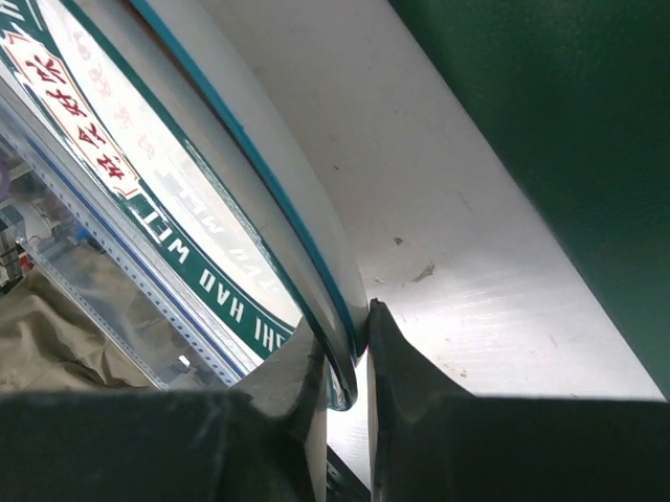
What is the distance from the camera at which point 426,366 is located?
0.294 ft

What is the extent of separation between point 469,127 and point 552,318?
0.07 meters

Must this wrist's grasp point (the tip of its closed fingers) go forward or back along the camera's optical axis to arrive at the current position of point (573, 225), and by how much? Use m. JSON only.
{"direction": "back", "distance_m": 0.029}

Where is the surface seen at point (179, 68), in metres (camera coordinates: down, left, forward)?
(-0.034, 0.029, 0.084)

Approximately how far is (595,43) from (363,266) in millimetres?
119

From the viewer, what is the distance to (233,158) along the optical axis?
90 millimetres

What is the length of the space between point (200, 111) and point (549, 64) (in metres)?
0.08

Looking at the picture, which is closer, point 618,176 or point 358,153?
point 618,176

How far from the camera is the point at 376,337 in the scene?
0.11 metres

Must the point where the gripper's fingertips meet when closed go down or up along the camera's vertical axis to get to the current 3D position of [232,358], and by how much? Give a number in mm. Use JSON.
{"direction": "down", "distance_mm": 76}

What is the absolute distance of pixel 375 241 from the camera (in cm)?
17.6

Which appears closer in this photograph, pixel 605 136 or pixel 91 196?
pixel 605 136

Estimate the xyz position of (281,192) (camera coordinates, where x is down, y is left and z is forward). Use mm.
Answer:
(-12, 11, 96)

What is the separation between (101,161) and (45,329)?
41.04 inches

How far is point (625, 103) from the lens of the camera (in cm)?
9.5

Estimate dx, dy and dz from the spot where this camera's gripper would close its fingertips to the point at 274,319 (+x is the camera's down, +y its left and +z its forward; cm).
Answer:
(1.4, 3.3, 6.7)

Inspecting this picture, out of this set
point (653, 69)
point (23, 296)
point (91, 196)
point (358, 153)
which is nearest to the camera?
point (653, 69)

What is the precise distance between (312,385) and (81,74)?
16.4 cm

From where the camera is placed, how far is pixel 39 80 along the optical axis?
0.20 m

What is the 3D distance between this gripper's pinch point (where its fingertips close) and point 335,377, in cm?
3.1

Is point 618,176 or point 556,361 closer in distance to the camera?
point 618,176

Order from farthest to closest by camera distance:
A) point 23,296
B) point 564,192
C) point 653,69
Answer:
point 23,296 → point 564,192 → point 653,69

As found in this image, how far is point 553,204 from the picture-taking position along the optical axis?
0.396ft

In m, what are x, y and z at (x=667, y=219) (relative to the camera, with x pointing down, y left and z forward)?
(-0.008, -0.079, 0.104)

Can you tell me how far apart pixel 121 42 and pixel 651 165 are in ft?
0.37

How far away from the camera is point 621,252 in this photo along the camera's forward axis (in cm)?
11.6

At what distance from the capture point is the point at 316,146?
6.45 inches
